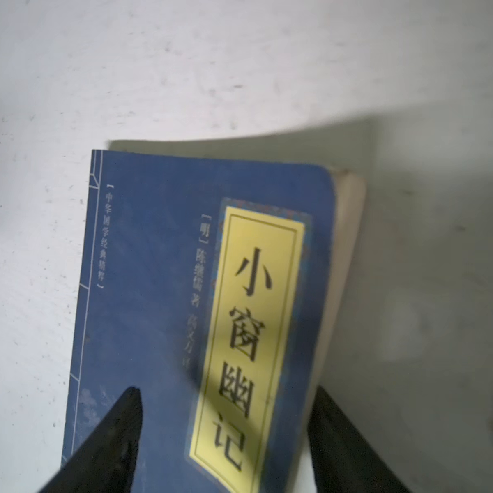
Prompt: Is the book beyond a 1 inch straight-line reach from the fingertips of the gripper?
Response: yes

Prompt: Seen in this image, does the gripper lie left or right of the yellow label?
Response: left

Prompt: Gripper should approach the yellow label. Up or down in the image?
Response: up

